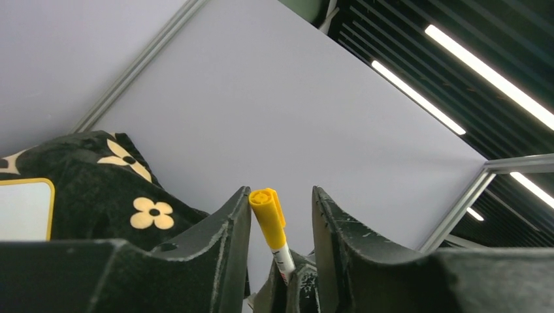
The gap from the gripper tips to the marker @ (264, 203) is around 2 centimetres.
